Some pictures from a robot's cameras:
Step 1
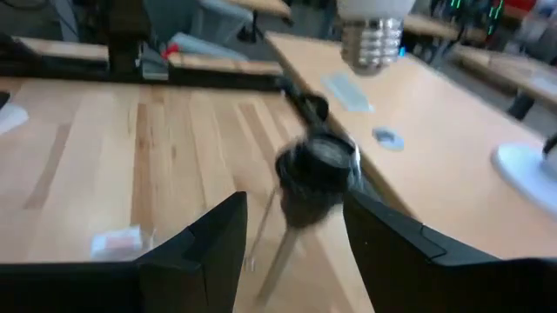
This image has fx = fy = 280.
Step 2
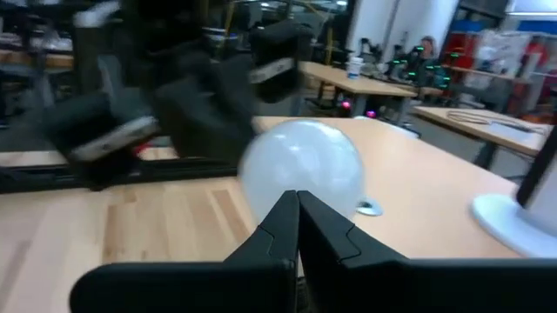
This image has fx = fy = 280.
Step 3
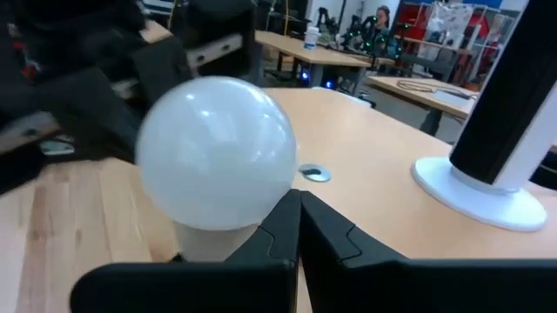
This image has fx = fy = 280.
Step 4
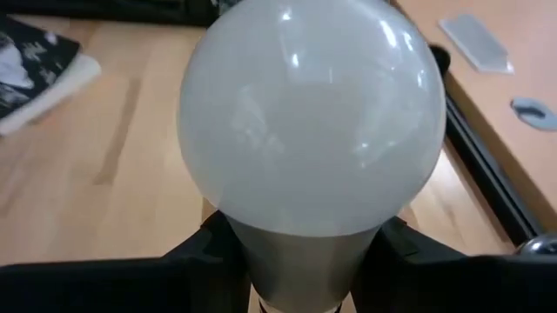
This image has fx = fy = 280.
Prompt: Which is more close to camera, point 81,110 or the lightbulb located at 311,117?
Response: The lightbulb located at 311,117

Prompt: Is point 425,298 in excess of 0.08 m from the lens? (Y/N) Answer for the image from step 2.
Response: N

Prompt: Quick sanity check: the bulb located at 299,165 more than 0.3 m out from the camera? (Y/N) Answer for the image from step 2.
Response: N

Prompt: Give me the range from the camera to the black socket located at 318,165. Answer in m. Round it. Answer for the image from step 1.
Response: 0.14 m

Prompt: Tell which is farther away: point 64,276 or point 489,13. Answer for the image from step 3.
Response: Point 489,13

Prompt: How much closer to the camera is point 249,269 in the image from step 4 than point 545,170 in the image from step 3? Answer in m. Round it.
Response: 1.14 m

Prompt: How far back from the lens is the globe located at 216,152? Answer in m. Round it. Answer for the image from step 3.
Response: 0.10 m

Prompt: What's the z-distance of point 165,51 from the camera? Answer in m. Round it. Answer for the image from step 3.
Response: 0.14 m

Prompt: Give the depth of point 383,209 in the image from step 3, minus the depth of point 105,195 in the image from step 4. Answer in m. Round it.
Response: 0.29 m

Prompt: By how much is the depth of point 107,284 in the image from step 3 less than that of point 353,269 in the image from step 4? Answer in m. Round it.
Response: 0.04 m

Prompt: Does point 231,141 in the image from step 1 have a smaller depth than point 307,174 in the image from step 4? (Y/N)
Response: N

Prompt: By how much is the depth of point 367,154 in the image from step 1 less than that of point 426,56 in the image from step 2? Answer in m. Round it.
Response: 2.66 m

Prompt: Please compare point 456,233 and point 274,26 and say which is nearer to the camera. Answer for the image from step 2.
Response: Point 274,26

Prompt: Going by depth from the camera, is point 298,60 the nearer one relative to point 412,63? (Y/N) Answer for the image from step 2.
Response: Y

